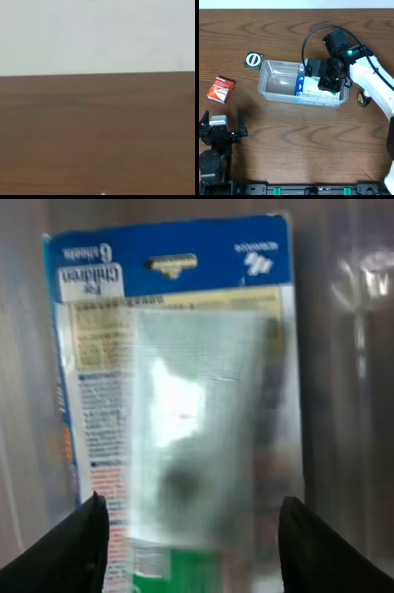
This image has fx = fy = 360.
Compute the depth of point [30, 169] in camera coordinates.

431 millimetres.

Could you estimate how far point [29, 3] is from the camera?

637 millimetres.

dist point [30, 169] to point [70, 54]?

277 millimetres.

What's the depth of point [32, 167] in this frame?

435 millimetres.

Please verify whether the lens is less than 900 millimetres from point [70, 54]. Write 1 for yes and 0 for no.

1

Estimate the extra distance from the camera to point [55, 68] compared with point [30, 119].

134 millimetres.

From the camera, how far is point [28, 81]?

677 millimetres.

